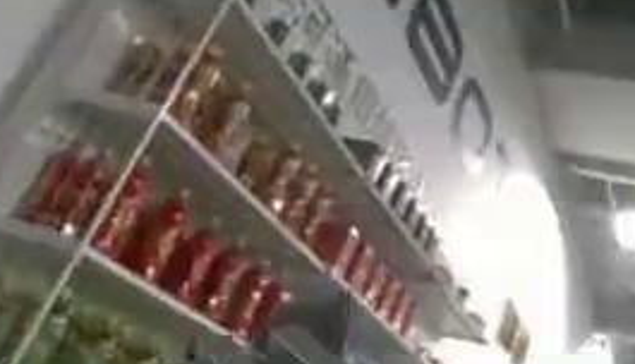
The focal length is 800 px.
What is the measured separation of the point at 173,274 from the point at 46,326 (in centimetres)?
32.3

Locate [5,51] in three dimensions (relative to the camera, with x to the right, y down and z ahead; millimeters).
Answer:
(-590, -256, 1657)

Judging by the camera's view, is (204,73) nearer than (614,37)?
Yes

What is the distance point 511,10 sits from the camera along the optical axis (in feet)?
12.479

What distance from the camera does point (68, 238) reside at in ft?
5.033

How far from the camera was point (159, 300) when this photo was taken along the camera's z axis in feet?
5.735

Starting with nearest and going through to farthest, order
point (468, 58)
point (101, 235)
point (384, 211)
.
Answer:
1. point (101, 235)
2. point (384, 211)
3. point (468, 58)

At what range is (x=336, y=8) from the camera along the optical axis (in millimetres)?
2561

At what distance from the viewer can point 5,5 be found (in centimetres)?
163.3

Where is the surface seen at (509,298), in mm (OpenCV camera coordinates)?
(1139, 690, 4644)

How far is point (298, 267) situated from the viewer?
223.7cm

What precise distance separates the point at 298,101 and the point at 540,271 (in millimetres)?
3520

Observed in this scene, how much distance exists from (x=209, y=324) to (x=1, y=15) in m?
0.787

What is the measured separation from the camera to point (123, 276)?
1617mm

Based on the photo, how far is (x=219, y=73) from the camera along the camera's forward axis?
1.753 m

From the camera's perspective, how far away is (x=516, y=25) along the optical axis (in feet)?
12.706

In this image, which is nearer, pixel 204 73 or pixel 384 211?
pixel 204 73

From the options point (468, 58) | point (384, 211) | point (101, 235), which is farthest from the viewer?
point (468, 58)

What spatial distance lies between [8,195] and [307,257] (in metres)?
0.777

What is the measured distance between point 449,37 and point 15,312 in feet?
7.145

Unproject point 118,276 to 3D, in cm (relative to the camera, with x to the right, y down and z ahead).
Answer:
(-36.4, 17.5, 161.6)

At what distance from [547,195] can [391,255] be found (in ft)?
7.746
